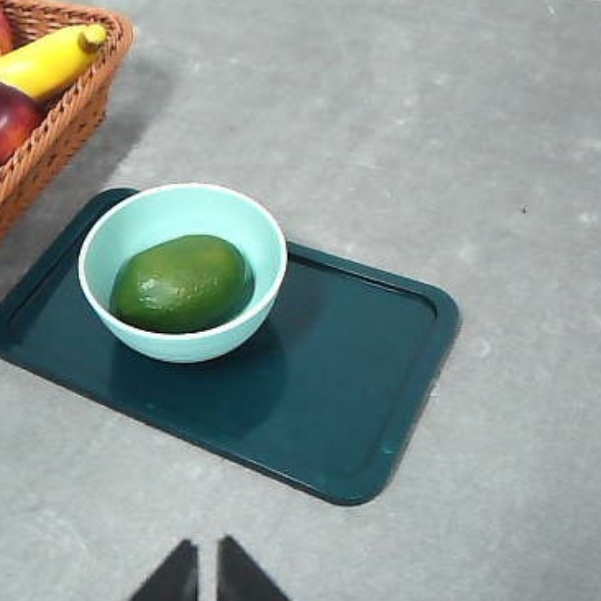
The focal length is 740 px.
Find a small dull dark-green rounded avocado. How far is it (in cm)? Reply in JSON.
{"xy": [183, 284], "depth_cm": 42.2}
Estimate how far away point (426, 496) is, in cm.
39.4
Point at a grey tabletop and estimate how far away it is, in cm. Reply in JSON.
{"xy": [585, 191], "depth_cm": 51.1}
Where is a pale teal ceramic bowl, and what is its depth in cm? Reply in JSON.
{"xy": [105, 289], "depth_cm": 43.0}
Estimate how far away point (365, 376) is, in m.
0.435
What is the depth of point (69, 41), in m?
0.526
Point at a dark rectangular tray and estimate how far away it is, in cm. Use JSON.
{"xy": [355, 406], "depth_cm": 42.4}
